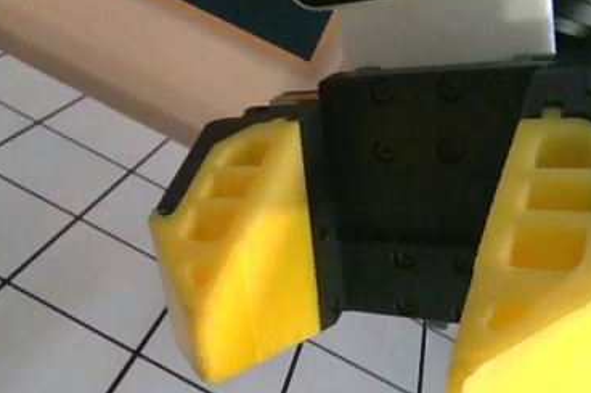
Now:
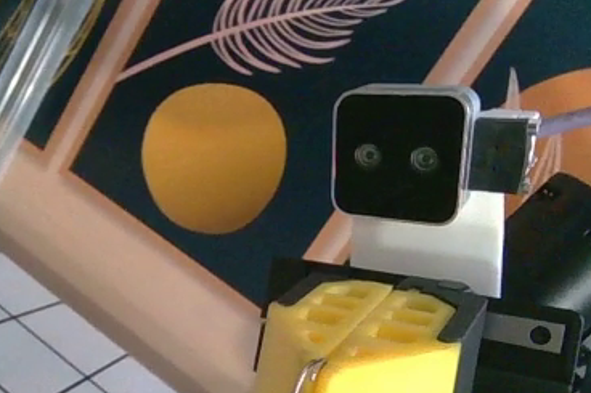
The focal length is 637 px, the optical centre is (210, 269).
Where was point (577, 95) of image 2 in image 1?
out of view
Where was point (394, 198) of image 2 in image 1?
moved
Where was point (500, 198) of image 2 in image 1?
moved
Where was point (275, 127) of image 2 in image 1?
out of view
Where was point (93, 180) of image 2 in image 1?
out of view
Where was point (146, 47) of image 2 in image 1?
out of view
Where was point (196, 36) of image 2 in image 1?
out of view
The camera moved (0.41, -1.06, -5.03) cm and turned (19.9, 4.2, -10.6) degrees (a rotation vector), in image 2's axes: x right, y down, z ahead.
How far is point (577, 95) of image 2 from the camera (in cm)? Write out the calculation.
Match in image 1: out of view, so can't triangulate
Depth by eye ≈ 62.9 cm
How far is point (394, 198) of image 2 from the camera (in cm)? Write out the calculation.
Match in image 1: it moved, so can't triangulate
Depth by eye ≈ 20.7 cm
